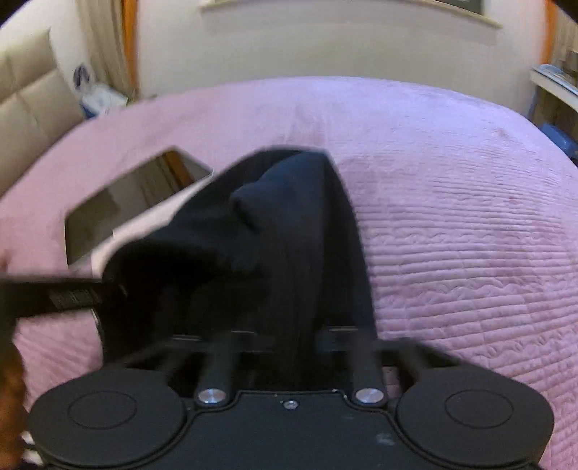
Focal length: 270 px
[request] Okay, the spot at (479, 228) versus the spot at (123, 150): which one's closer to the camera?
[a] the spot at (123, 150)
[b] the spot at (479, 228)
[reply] b
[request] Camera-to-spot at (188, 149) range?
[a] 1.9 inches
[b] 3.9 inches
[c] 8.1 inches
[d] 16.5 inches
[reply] d
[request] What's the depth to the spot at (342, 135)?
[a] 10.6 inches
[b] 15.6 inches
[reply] b
